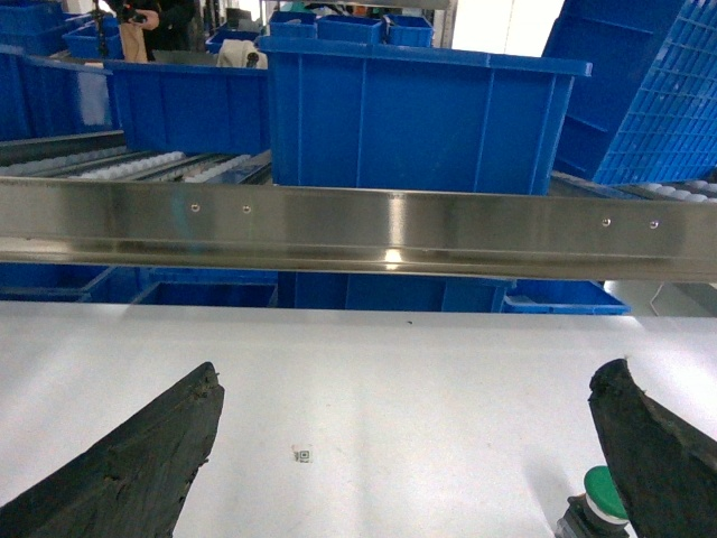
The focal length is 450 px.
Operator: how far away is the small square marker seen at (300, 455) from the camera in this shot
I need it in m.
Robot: 0.397 m
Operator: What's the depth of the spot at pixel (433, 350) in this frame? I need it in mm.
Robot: 535 mm
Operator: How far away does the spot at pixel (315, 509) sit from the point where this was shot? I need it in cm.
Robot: 35.5 cm
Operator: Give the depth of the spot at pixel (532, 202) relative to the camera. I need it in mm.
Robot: 486 mm
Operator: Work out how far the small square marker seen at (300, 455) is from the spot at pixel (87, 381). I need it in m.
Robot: 0.250 m
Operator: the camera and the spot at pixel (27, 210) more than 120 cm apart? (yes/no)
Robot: No
